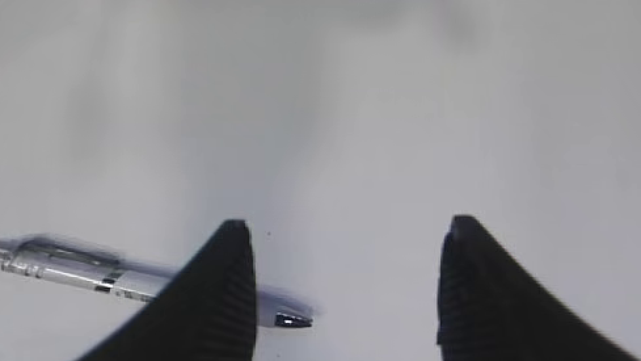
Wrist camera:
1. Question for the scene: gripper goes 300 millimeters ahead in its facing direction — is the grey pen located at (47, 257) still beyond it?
No
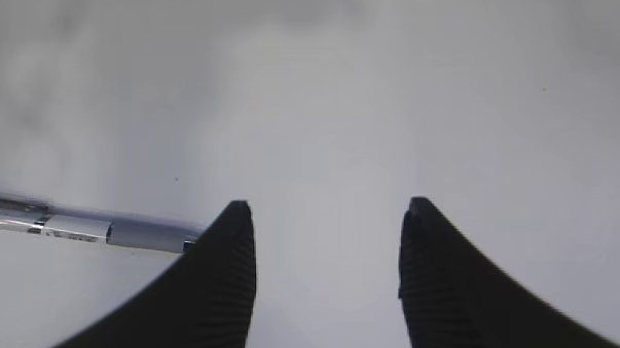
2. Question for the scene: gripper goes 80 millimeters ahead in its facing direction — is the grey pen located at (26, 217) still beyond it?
Yes
